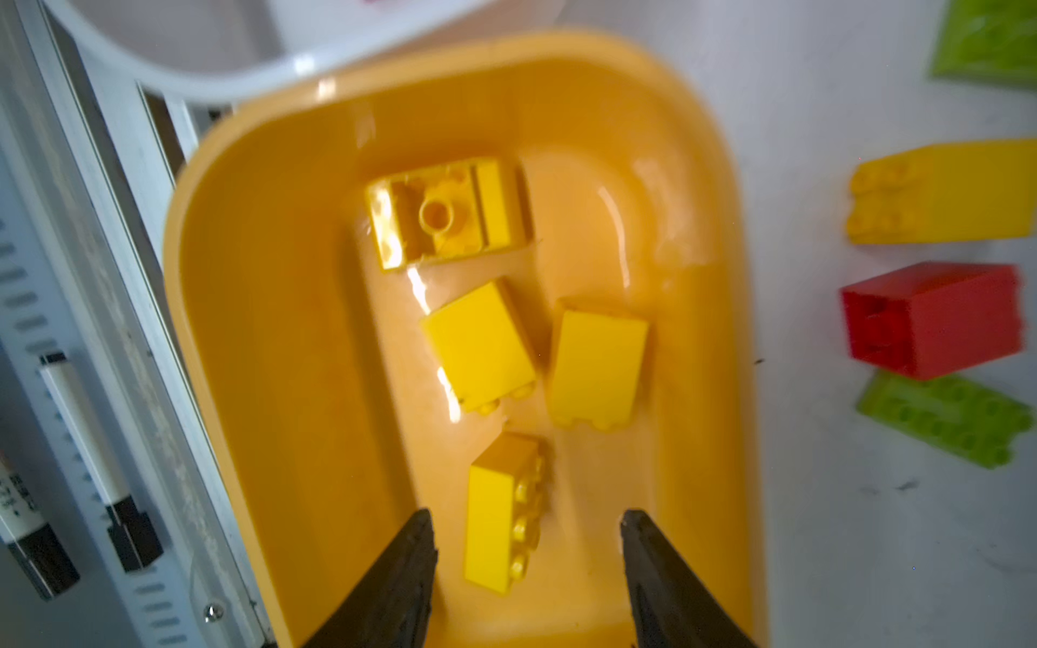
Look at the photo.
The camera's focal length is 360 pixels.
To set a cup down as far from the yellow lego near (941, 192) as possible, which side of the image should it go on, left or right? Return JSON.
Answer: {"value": "left"}
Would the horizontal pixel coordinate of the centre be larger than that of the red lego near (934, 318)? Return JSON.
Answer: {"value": "no"}
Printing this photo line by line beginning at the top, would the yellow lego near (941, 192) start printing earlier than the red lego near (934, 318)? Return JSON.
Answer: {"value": "yes"}
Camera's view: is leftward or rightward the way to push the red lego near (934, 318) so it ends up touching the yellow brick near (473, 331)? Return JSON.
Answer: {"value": "leftward"}
